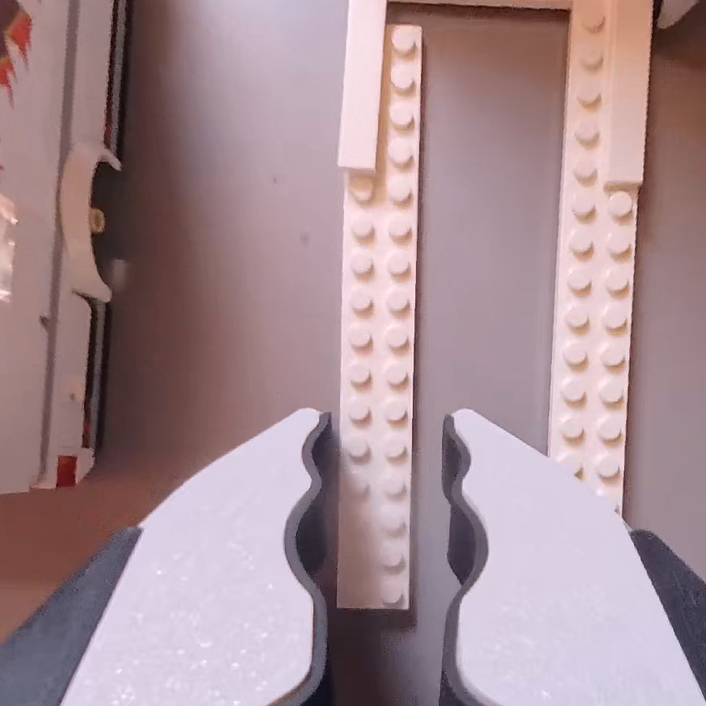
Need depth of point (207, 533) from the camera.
about 91 mm
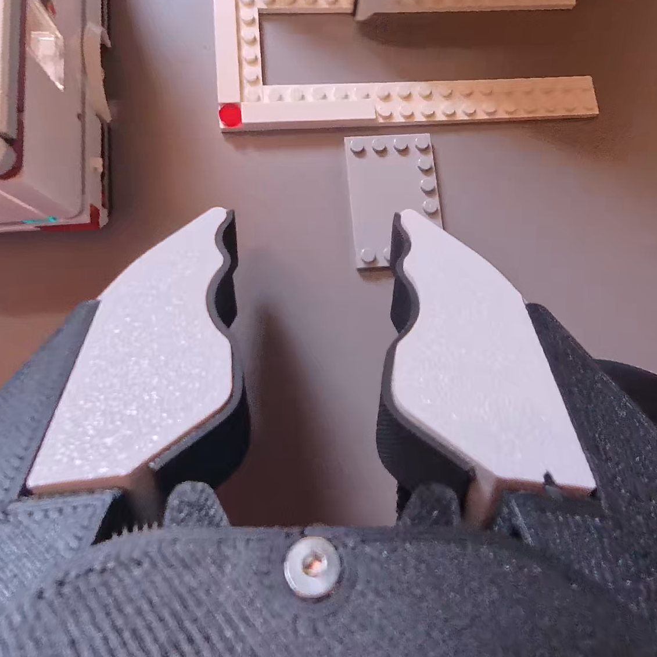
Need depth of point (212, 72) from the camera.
about 159 mm
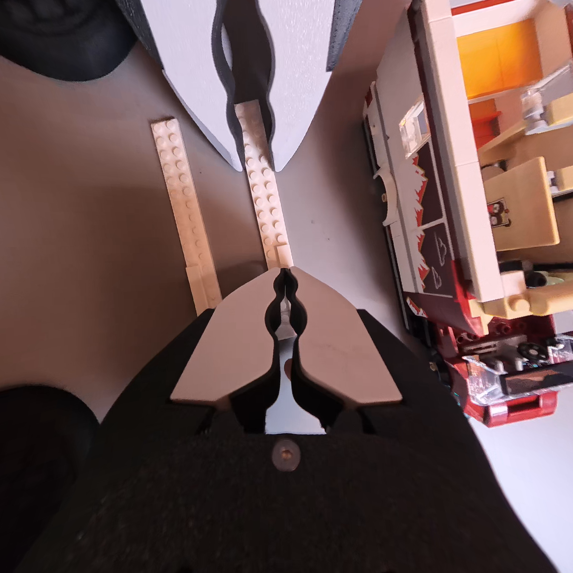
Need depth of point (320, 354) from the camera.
about 77 mm
